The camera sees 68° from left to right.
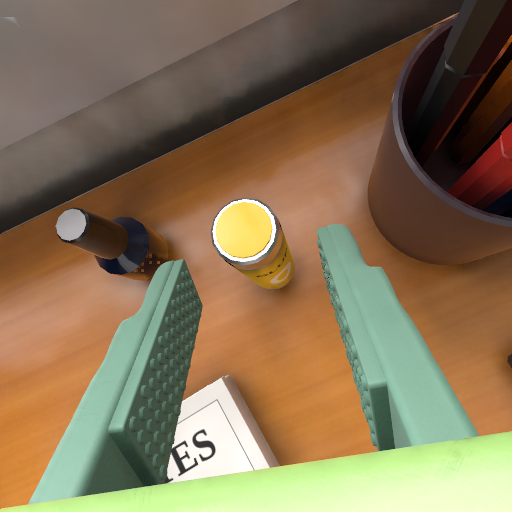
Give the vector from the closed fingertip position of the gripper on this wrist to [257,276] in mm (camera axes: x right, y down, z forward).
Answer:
(0, 8, 6)

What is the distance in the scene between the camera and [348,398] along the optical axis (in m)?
0.197

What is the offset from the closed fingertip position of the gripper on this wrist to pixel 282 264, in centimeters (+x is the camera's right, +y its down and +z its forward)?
(1.1, 0.3, 1.0)

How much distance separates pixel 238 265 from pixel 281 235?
0.062ft

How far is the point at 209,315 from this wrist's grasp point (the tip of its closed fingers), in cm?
8.3

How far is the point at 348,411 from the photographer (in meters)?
0.195

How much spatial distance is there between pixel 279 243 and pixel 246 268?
15 mm

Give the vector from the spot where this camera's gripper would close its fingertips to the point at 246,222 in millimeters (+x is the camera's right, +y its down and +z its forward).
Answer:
(-3, -11, -19)

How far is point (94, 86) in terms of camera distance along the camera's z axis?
7.25 inches

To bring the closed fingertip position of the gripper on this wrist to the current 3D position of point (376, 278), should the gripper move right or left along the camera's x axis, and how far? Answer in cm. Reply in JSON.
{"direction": "right", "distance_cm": 3.0}

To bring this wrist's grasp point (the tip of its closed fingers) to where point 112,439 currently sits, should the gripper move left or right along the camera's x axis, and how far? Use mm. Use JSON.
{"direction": "left", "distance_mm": 29}

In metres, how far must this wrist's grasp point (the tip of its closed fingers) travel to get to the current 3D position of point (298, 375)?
0.089

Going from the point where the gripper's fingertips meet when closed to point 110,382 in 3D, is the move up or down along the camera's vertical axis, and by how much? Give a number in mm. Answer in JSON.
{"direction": "down", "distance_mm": 28}

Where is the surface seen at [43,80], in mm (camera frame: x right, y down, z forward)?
(-96, -79, 170)

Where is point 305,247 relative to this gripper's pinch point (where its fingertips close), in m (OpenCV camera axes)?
(0.028, -0.005, 0.068)

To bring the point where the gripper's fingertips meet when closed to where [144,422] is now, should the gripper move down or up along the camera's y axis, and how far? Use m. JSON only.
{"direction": "down", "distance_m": 0.036}

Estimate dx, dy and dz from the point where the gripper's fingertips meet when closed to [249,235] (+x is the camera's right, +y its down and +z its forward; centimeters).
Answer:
(-0.2, -0.7, -2.0)

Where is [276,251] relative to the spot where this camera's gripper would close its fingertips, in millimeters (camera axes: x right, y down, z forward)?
(7, -2, -13)

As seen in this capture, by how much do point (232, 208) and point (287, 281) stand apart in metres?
0.081

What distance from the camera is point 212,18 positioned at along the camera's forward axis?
17.5 cm
